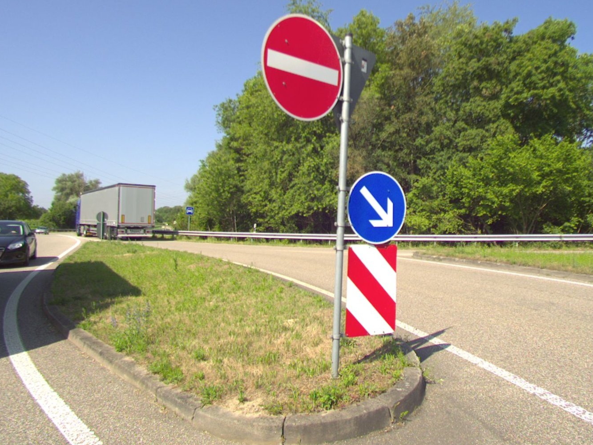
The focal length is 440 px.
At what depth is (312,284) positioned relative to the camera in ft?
31.4

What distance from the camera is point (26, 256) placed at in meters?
15.0

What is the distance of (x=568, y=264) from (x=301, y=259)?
850 centimetres

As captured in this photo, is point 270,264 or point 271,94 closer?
point 271,94

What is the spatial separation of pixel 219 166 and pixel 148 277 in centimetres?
2982

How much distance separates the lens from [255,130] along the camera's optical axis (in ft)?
135

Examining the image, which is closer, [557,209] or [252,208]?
[557,209]

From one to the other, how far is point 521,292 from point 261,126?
28.8 metres

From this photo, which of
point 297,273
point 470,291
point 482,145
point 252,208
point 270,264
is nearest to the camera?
point 470,291

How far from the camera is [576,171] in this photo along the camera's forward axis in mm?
26726

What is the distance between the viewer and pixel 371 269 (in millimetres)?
12524

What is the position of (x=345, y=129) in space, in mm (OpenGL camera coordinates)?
(3818, 7016, -33978)

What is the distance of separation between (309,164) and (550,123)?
711 inches

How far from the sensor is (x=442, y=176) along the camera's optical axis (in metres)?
32.0

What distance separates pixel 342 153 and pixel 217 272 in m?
22.8

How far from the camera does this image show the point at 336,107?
362 cm

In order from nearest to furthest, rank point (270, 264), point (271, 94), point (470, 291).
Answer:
point (271, 94) < point (470, 291) < point (270, 264)

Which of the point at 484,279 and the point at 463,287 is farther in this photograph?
the point at 484,279

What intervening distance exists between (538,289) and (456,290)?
1763 millimetres

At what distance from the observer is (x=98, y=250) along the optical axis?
20.1 meters

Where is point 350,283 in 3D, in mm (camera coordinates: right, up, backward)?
(1185, -1287, -9658)

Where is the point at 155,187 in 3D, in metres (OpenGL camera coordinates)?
(-10.08, 2.48, -32.70)

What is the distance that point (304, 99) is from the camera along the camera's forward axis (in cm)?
347
